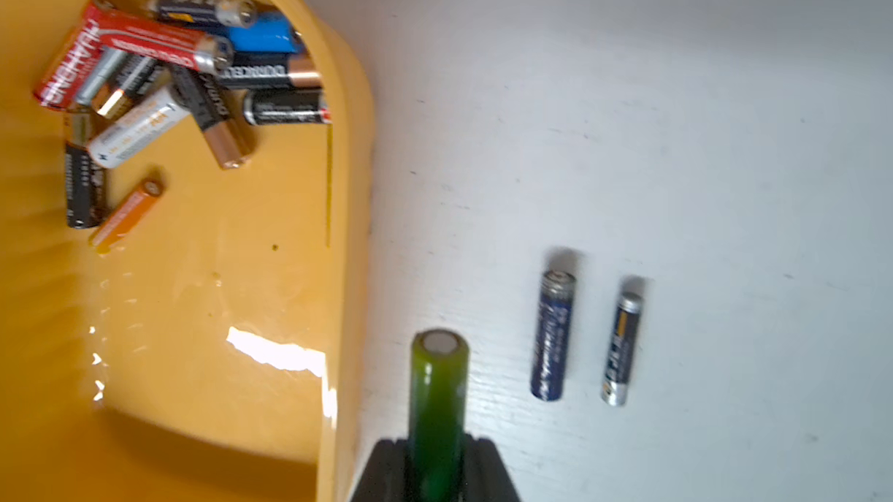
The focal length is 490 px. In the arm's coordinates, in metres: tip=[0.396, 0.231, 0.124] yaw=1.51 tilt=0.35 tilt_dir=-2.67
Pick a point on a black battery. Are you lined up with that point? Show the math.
Black battery: pixel (628, 304)
Going straight down, the gripper lands at: (427, 464)
Error right in the image ~ 0.059 m
Error up in the image ~ -0.006 m, after correcting for the viewing angle (in raw pixels, the point is above the landing spot)
Image right, in the arm's axes = (cos(yaw), sin(yaw)) = (cos(1.51), sin(1.51)) = (0.061, 0.998)
Image up, in the arm's axes = (-sin(yaw), cos(yaw)) = (-0.998, 0.061)
Move = error right * image right + error up * image up = 0.059 * (0.061, 0.998) + (-0.006) * (-0.998, 0.061) = (0.010, 0.059) m
New position = tip + move = (0.396, 0.231) + (0.010, 0.059) = (0.406, 0.290) m
Distance to move = sqrt(0.010**2 + 0.059**2) = 0.060 m
Lined up (within 0.02 m)? 0.060 >= 0.02, so no
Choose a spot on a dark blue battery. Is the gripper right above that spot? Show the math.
Dark blue battery: pixel (560, 286)
Going straight down, the gripper lands at: (427, 464)
Error right in the image ~ 0.033 m
Error up in the image ~ 0.000 m
Image right, in the arm's axes = (cos(yaw), sin(yaw)) = (cos(1.51), sin(1.51)) = (0.061, 0.998)
Image up, in the arm's axes = (-sin(yaw), cos(yaw)) = (-0.998, 0.061)
Move = error right * image right + error up * image up = 0.033 * (0.061, 0.998) + 0.000 * (-0.998, 0.061) = (0.002, 0.033) m
New position = tip + move = (0.396, 0.231) + (0.002, 0.033) = (0.398, 0.264) m
Distance to move = sqrt(0.002**2 + 0.033**2) = 0.033 m
Lined up (within 0.02 m)? 0.033 >= 0.02, so no
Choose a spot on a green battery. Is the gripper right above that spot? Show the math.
Green battery: pixel (438, 346)
Going straight down, the gripper lands at: (427, 464)
Error right in the image ~ 0.003 m
Error up in the image ~ 0.027 m
Image right, in the arm's axes = (cos(yaw), sin(yaw)) = (cos(1.51), sin(1.51)) = (0.061, 0.998)
Image up, in the arm's axes = (-sin(yaw), cos(yaw)) = (-0.998, 0.061)
Move = error right * image right + error up * image up = 0.003 * (0.061, 0.998) + 0.027 * (-0.998, 0.061) = (-0.027, 0.005) m
New position = tip + move = (0.396, 0.231) + (-0.027, 0.005) = (0.369, 0.236) m
Distance to move = sqrt((-0.027)**2 + 0.005**2) = 0.027 m
Lined up (within 0.02 m)? 0.027 >= 0.02, so no
